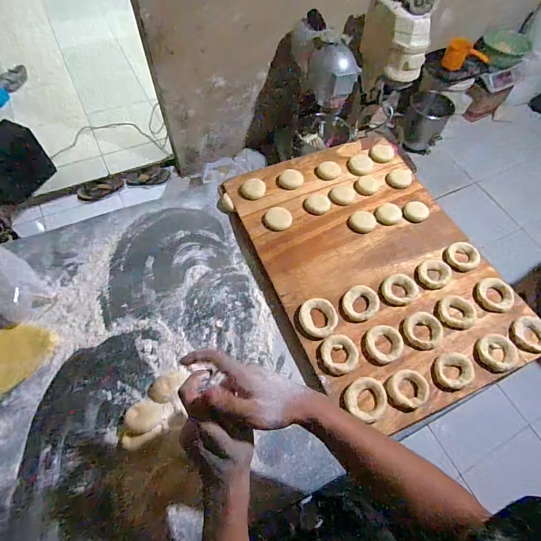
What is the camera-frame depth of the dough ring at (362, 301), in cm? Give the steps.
Edges: (340, 304), (379, 304)
Physical span across the line of sight ≈ 7.1 cm
Span in pixels = 379 − 340 = 39 px
Focal length ≈ 340 px
Distance = focal length × physical span ÷ span in pixels = 340 × 7.1 ÷ 39 = 61.9 cm
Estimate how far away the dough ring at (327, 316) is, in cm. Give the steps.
Edges: (318, 298), (318, 340)
Physical span across the line of sight ≈ 7.5 cm
Span in pixels = 340 − 298 = 42 px
Distance = focal length × physical span ÷ span in pixels = 340 × 7.5 ÷ 42 = 60.7 cm
